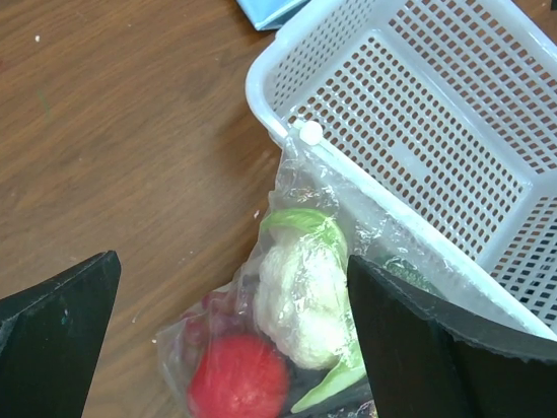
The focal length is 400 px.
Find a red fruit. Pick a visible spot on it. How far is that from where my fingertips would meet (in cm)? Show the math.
Where the fingertips would meet: at (231, 261), depth ≈ 14.8 cm
Red fruit: at (238, 388), depth ≈ 27.3 cm
Forward = object depth - fingertip depth = 27.3 - 14.8 = 12.5 cm
Right of the fingertips ≈ -0.2 cm
Down from the fingertips ≈ 10.9 cm
Straight-line distance = √(forward² + right² + down²) = √(12.5² + (-0.2)² + 10.9²) = 16.6 cm
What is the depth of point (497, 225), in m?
0.443
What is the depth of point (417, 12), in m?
0.421
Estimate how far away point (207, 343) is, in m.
0.304
